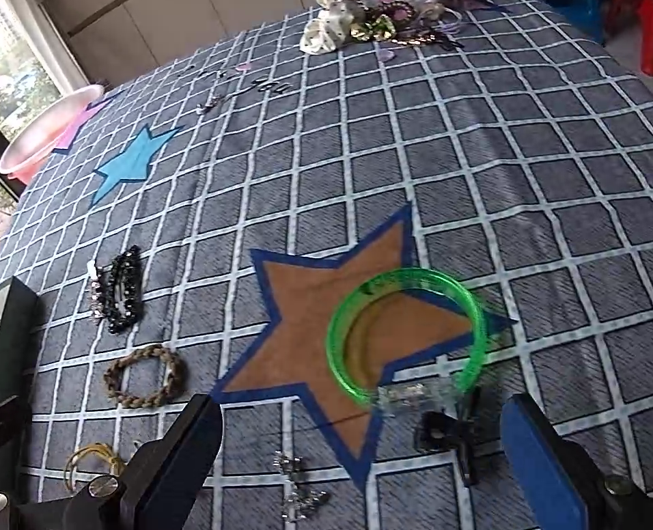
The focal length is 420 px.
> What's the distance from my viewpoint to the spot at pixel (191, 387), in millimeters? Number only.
224
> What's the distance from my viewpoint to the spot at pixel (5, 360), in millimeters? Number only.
267
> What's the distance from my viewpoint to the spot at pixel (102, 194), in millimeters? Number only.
401
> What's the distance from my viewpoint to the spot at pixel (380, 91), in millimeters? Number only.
341
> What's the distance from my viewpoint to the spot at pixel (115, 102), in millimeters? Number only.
592
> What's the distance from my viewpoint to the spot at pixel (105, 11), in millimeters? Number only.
1141
